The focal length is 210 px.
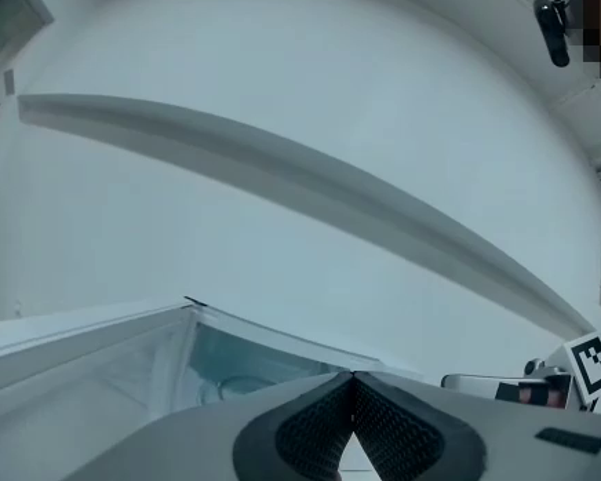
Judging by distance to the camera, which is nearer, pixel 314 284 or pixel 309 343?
pixel 309 343

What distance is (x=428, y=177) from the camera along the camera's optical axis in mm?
608

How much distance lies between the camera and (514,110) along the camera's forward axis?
28.44 inches

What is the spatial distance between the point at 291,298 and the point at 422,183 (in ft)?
1.91

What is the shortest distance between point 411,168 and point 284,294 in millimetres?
597

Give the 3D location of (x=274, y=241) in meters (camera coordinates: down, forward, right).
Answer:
(0.004, 0.730, -0.088)

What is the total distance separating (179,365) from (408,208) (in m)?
0.76

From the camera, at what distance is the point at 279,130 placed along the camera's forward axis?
0.64 meters

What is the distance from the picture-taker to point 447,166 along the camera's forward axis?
620 millimetres

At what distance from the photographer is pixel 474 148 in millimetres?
643

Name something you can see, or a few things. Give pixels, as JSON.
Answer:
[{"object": "open door", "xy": [46, 374]}]

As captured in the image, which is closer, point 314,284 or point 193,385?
point 193,385

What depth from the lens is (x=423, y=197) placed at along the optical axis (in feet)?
1.94

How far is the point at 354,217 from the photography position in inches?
29.22

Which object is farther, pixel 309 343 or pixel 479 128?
pixel 479 128

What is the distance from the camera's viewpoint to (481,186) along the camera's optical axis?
60.8 cm

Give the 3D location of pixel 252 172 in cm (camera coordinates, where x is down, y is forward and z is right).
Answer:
(-25.0, 78.6, -18.0)

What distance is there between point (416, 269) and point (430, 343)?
0.31 meters
